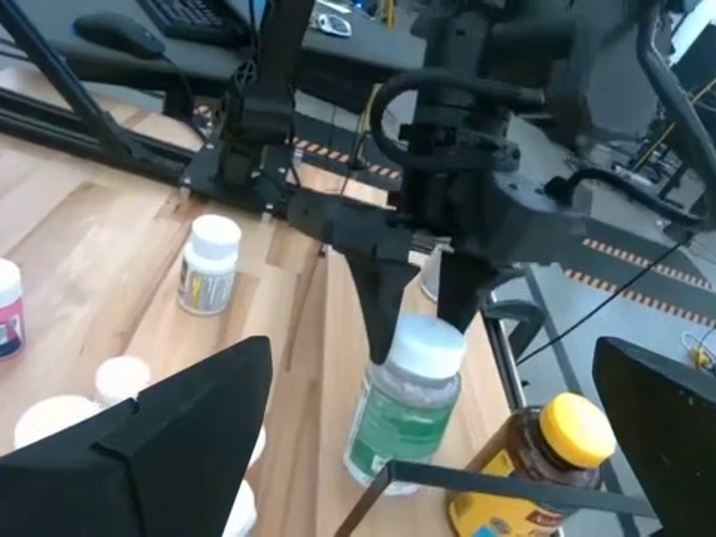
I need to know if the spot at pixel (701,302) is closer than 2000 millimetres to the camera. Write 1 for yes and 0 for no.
0
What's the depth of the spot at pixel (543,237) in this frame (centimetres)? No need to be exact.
24
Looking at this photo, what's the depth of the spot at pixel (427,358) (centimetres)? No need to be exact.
29
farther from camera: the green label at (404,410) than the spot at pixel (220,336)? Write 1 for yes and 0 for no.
0
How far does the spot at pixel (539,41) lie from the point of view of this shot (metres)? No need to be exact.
0.22
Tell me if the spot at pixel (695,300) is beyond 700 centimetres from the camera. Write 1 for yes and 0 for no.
0
